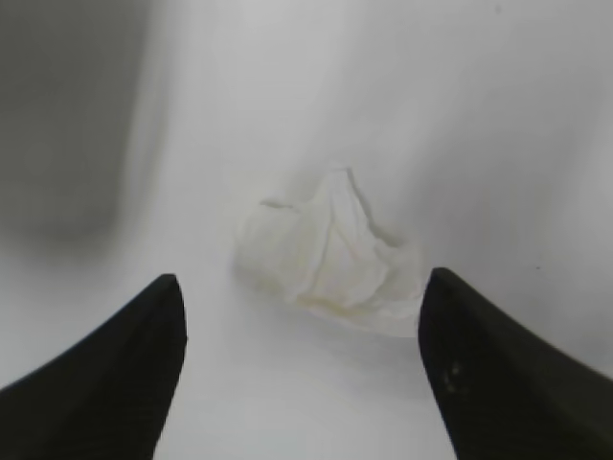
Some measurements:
Going by depth from the camera, is the spot at pixel (51,355) the nearer one relative to the spot at pixel (466,275)? -> no
From this vantage point, how far off is the spot at pixel (13,263)? Roughly is fine. -> 180 mm
Quick one: the wad near (331,254) or the spot at pixel (552,68), which is farther out from the camera? -> the wad near (331,254)
What distance separates the spot at pixel (62,326) from the camera? Roughly is fine. -> 187 mm
Tell me how far into the scene the spot at pixel (351,134) sits, measured from the camera. Roughly is fine. -> 150 mm
Please compute the straight-line distance between the spot at pixel (466,275) and the wad near (331,254). Roughly is fine. -> 47 mm
